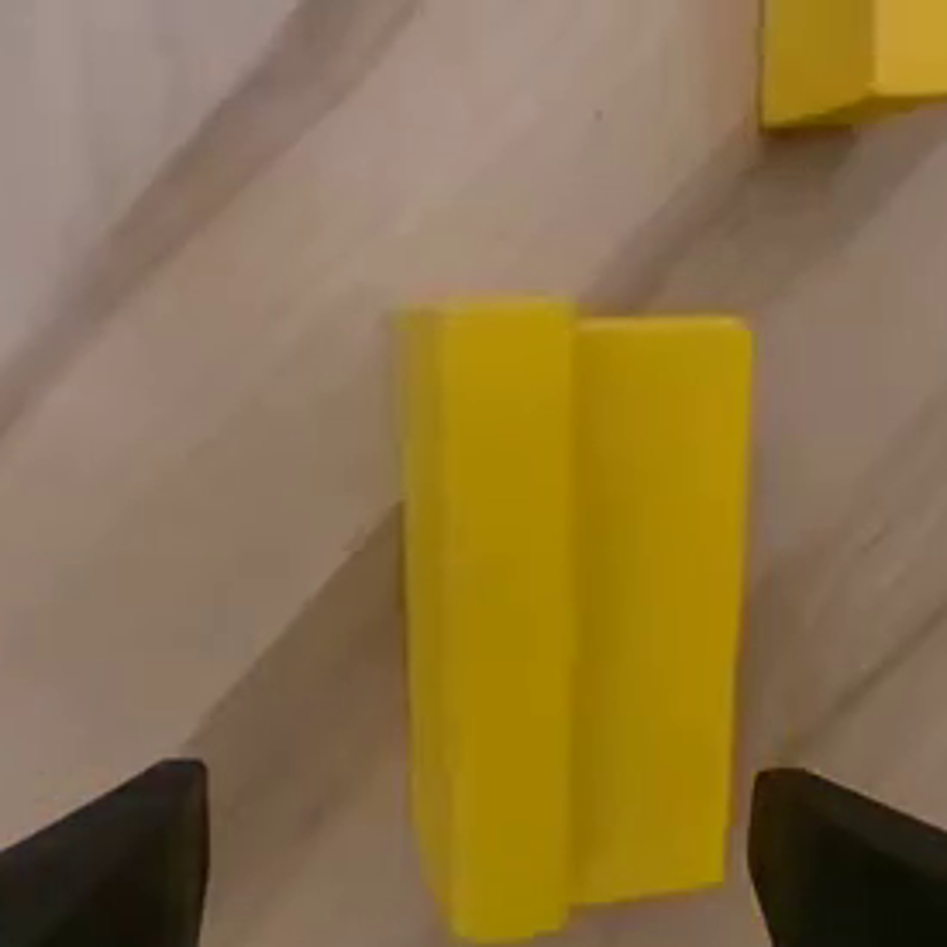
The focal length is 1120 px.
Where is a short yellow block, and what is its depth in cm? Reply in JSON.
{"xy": [576, 418], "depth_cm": 12.4}
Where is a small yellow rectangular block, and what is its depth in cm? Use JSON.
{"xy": [483, 349], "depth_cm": 11.8}
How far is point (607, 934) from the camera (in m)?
0.167
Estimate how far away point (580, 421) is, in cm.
12.5
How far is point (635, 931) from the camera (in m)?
0.168
